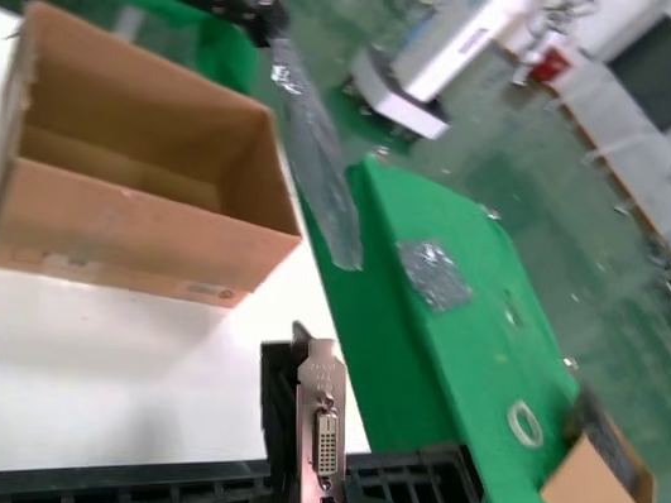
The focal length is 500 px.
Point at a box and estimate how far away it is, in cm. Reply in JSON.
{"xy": [101, 190], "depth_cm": 45.9}
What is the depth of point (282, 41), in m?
0.36
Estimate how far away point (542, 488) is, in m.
0.95
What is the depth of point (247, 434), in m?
0.60
